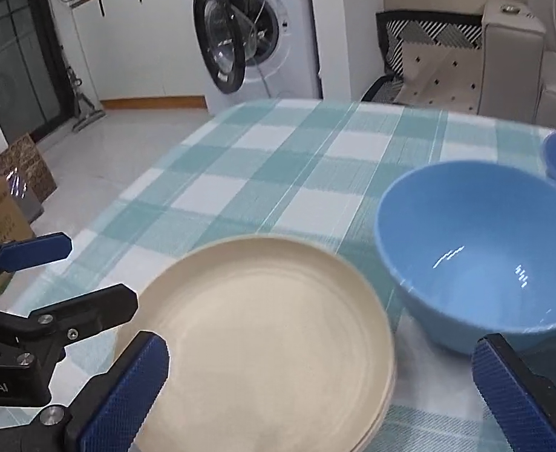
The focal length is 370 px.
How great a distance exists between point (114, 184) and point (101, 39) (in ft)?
3.988

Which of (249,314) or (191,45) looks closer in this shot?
(249,314)

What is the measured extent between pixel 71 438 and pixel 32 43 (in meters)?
2.719

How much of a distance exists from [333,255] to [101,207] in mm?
1378

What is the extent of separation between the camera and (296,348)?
26.4cm

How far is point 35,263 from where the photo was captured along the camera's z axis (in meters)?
0.216

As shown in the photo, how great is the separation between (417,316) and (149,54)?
217.1 centimetres

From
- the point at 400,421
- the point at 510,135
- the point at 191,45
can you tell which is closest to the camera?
the point at 400,421

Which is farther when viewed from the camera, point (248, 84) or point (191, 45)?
point (191, 45)

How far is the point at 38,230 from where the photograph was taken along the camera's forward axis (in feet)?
4.553

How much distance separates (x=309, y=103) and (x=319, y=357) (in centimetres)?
49.0

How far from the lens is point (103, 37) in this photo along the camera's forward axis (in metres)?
1.990

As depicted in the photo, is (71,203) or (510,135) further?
(71,203)

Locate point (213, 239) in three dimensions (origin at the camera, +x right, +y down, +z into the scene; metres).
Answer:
(-0.068, 0.015, 0.390)

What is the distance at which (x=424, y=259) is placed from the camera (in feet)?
0.893

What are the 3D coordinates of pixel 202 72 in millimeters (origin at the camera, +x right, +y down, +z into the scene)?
(-412, -800, 1809)

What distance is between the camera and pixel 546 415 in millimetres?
58

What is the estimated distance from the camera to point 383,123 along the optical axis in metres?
0.528

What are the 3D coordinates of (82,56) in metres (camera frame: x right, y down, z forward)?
(-1.429, -1.200, 2.189)

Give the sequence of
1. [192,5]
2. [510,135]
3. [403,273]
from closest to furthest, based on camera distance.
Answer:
[403,273] → [510,135] → [192,5]

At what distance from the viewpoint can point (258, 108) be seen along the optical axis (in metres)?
0.658

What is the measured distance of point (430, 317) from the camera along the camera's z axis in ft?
0.627

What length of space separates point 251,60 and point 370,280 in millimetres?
1421
